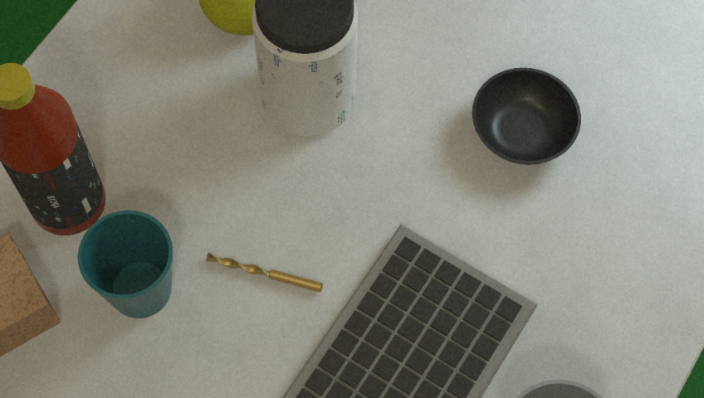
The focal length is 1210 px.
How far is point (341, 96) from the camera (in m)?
0.999
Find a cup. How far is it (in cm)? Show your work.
Location: (129, 262)
Edges: (124, 211), (124, 314)
Size in the image = 314 - 211 = 103 px
Actual size ~ 8.4 cm
Depth = focal length * actual size / size in the image = 1210 * 8.4 / 103 = 98.7 cm
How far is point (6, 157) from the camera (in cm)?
87.7
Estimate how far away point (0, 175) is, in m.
1.027
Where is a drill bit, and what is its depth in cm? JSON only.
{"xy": [268, 273], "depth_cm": 98.7}
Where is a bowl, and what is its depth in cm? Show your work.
Location: (526, 116)
Edges: (472, 116), (580, 116)
Size in the image = 580 - 472 = 108 px
Actual size ~ 9.2 cm
Depth = focal length * actual size / size in the image = 1210 * 9.2 / 108 = 103.1 cm
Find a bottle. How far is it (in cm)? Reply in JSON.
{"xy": [47, 155], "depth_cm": 87.8}
